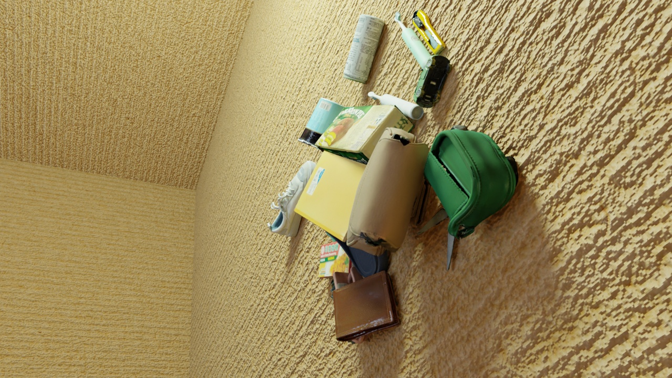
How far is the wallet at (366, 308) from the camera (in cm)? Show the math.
Opposite edges: (355, 268), (355, 341)
Physical span parallel to the image plane ≈ 13.1 cm
Span in the image = 341 − 268 = 73 px
Focal length ≈ 480 px
Distance = focal length × physical span / span in the image = 480 × 13.1 / 73 = 86.1 cm
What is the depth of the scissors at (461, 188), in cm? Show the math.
Opposite edges: (497, 144), (418, 234)
Physical span parallel to the image plane ≈ 18.1 cm
Span in the image = √((497 − 418)² + (234 − 144)²) = 120 px
Distance = focal length × physical span / span in the image = 480 × 18.1 / 120 = 72.4 cm
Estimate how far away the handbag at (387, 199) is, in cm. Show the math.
Opposite edges: (410, 133), (368, 253)
Physical span parallel to the image plane ≈ 20.0 cm
Span in the image = √((410 − 368)² + (253 − 133)²) = 127 px
Distance = focal length × physical span / span in the image = 480 × 20.0 / 127 = 75.6 cm
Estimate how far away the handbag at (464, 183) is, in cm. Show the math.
Opposite edges: (439, 132), (478, 225)
Physical span parallel to the image plane ≈ 13.9 cm
Span in the image = √((478 − 439)² + (225 − 132)²) = 101 px
Distance = focal length × physical span / span in the image = 480 × 13.9 / 101 = 66.1 cm
